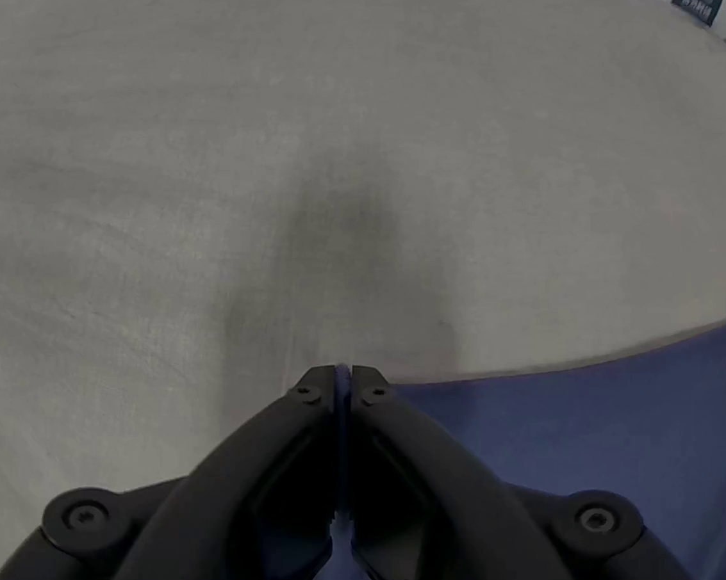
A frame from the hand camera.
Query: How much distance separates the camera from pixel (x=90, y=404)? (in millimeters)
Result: 112 mm, roughly.
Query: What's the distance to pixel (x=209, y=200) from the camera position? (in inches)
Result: 5.7 in.
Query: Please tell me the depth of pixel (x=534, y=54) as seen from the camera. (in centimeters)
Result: 22.1 cm.
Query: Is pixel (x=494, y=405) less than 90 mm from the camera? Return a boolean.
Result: false
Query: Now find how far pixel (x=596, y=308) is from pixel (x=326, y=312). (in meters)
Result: I get 0.122 m.
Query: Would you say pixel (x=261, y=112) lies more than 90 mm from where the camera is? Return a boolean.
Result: true
